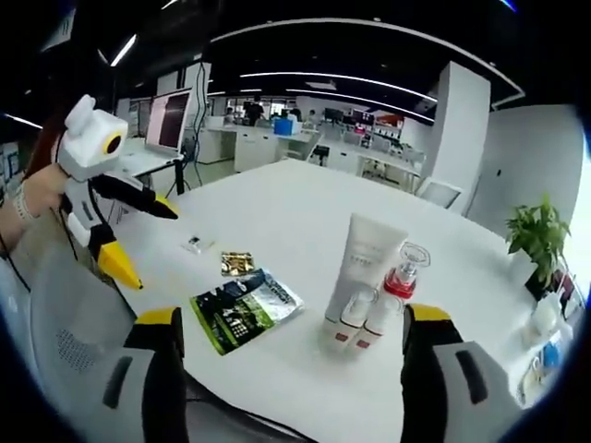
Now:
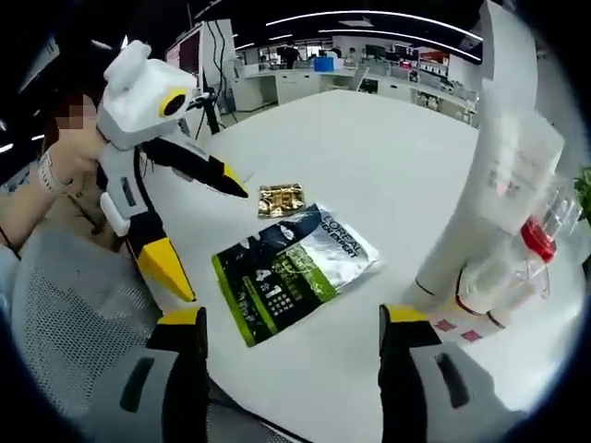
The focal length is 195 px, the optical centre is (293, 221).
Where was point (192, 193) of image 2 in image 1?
[168, 247]
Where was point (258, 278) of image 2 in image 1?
[224, 314]
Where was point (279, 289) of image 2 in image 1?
[238, 321]
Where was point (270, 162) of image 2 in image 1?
[229, 232]
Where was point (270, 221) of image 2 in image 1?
[229, 278]
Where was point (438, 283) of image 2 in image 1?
[336, 315]
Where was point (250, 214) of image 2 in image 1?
[216, 272]
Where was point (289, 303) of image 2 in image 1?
[245, 329]
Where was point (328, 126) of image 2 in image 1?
[276, 202]
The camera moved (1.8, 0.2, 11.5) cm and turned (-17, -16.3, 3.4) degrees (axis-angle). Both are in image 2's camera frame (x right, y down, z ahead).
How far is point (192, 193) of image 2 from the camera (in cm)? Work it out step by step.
Same point in image 1: (168, 247)
Lens distortion: too large to triangulate
Depth ≈ 30.8 cm
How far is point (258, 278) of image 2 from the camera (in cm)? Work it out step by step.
Same point in image 1: (224, 314)
Lens distortion: too large to triangulate
Depth ≈ 18.7 cm
